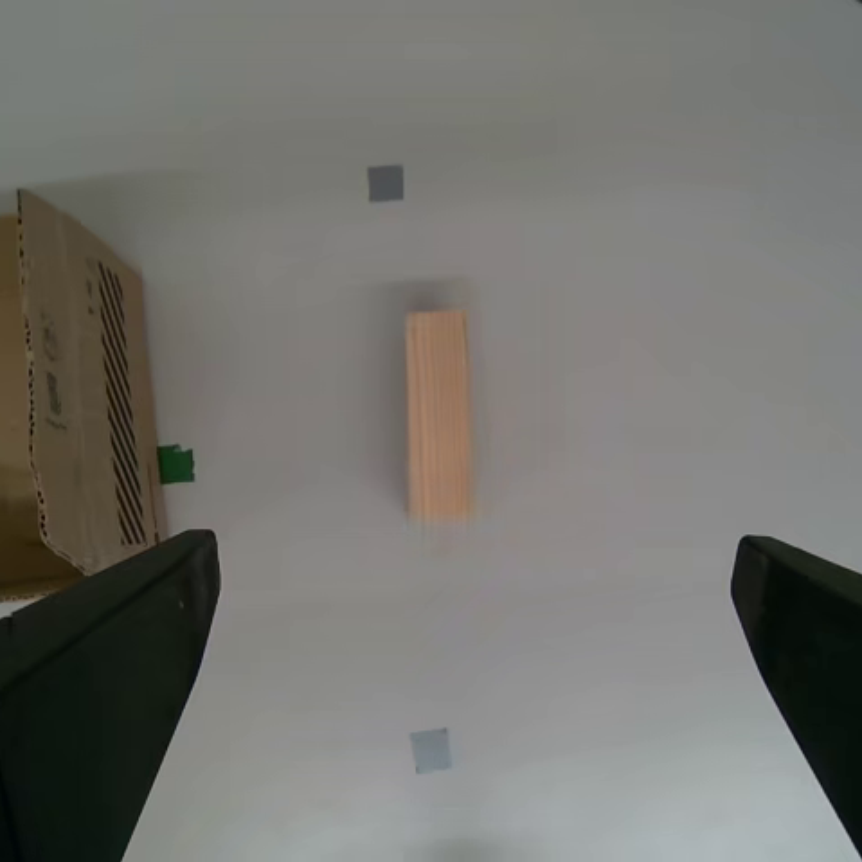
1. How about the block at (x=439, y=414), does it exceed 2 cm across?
yes
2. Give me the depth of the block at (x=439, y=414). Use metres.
0.404
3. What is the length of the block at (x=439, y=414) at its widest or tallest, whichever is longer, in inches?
4.9
